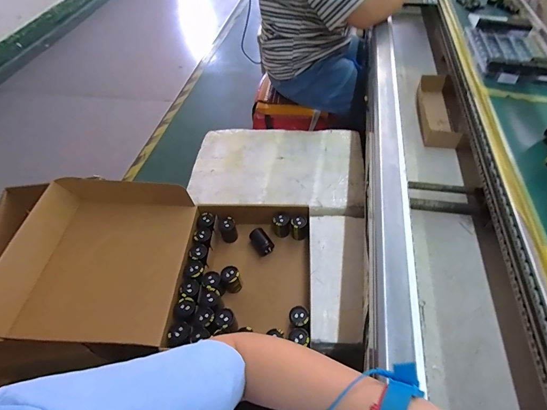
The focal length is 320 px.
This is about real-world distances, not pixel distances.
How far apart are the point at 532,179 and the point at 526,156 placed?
4.9 centimetres

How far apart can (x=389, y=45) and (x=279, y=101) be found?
0.452m

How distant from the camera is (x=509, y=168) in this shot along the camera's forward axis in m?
0.475

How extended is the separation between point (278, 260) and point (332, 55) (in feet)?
2.296

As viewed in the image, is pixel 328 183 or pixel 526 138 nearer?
pixel 526 138

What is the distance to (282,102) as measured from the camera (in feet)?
3.686

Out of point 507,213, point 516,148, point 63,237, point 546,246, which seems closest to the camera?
point 546,246

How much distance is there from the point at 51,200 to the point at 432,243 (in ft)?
2.365

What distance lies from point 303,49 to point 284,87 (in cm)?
13.1

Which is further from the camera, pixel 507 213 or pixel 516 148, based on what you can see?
pixel 516 148

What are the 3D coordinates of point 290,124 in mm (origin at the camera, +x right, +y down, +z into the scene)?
(66, -292, 1135)

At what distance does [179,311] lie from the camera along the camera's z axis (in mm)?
575

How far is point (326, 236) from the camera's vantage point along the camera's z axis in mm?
706

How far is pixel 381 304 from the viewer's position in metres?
0.367

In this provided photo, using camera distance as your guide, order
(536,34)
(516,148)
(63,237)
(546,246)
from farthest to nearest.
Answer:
(536,34)
(63,237)
(516,148)
(546,246)

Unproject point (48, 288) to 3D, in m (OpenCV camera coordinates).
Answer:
(-0.407, 0.151, 0.607)

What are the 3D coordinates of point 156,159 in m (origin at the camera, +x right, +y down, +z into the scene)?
(-0.655, -0.256, 1.834)

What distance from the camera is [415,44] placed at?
1.086 metres

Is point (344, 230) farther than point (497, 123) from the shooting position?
Yes

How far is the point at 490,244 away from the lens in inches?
20.25

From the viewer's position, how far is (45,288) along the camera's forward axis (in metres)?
0.606

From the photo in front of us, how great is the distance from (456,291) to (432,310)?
0.055m

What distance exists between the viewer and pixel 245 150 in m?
0.909
